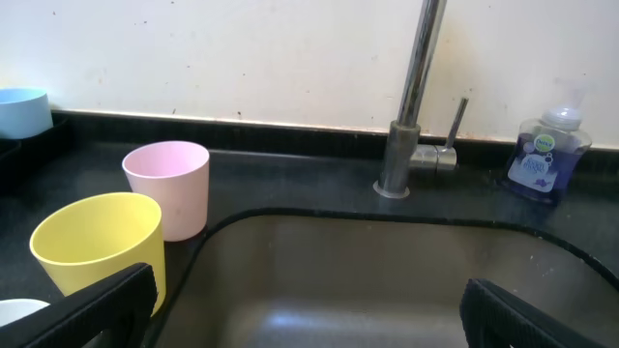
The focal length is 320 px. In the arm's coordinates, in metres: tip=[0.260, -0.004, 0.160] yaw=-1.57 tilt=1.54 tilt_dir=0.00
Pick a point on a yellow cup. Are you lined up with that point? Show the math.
Yellow cup: pixel (100, 246)
Going straight down, the gripper lands: below the image
Gap right in the image ~ -0.164 m
Gap up in the image ~ 0.116 m
Image right, in the arm's axes = (cos(yaw), sin(yaw)) = (cos(-1.57), sin(-1.57)) = (0.001, -1.000)
Image up, in the arm's axes = (-sin(yaw), cos(yaw)) = (1.000, 0.001)
Move = gap right * image right + gap up * image up = -0.164 * (0.001, -1.000) + 0.116 * (1.000, 0.001) = (0.116, 0.164) m
Goal = tip + move = (0.260, -0.004) + (0.116, 0.164) = (0.376, 0.160) m
Length of the move = sqrt(0.116**2 + 0.164**2) = 0.201 m
Lined up (within 0.02 m)? 0.201 >= 0.02, so no
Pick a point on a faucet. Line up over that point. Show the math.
Faucet: pixel (416, 97)
Going straight down, the gripper lands: below the image
Gap right in the image ~ 0.119 m
Gap up in the image ~ 0.301 m
Image right, in the arm's axes = (cos(yaw), sin(yaw)) = (cos(-1.57), sin(-1.57)) = (0.001, -1.000)
Image up, in the arm's axes = (-sin(yaw), cos(yaw)) = (1.000, 0.001)
Move = gap right * image right + gap up * image up = 0.119 * (0.001, -1.000) + 0.301 * (1.000, 0.001) = (0.301, -0.119) m
Goal = tip + move = (0.260, -0.004) + (0.301, -0.119) = (0.561, -0.123) m
Length of the move = sqrt(0.301**2 + (-0.119)**2) = 0.324 m
Lined up already (within 0.02 m)? 0.324 >= 0.02, so no
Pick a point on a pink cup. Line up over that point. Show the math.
Pink cup: pixel (171, 188)
Going straight down, the gripper lands: below the image
Gap right in the image ~ -0.121 m
Gap up in the image ~ 0.163 m
Image right, in the arm's axes = (cos(yaw), sin(yaw)) = (cos(-1.57), sin(-1.57)) = (0.001, -1.000)
Image up, in the arm's axes = (-sin(yaw), cos(yaw)) = (1.000, 0.001)
Move = gap right * image right + gap up * image up = -0.121 * (0.001, -1.000) + 0.163 * (1.000, 0.001) = (0.163, 0.121) m
Goal = tip + move = (0.260, -0.004) + (0.163, 0.121) = (0.423, 0.117) m
Length of the move = sqrt(0.163**2 + 0.121**2) = 0.203 m
Lined up already (within 0.02 m)? 0.203 >= 0.02, so no
